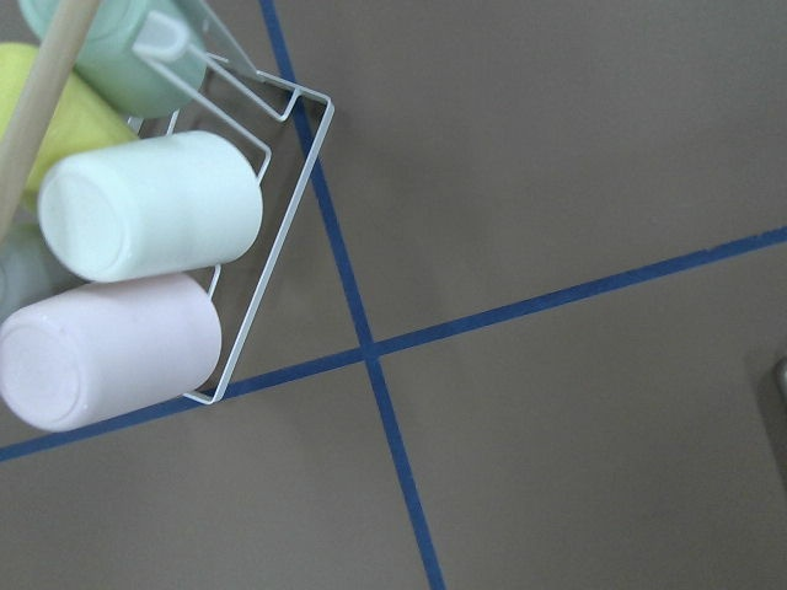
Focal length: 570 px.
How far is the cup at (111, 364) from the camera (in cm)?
26.3
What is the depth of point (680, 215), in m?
0.38
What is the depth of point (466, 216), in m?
0.39
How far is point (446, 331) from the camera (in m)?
0.39
